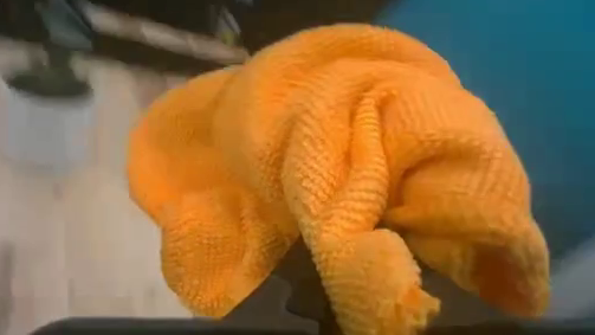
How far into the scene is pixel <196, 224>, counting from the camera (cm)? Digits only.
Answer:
10.9
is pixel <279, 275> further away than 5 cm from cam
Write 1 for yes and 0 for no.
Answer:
1
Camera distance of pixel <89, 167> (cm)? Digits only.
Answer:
36.6
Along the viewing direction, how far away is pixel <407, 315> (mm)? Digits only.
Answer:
61
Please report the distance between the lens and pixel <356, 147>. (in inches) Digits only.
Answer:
3.8
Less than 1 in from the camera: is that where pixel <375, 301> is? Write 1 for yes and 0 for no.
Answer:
0
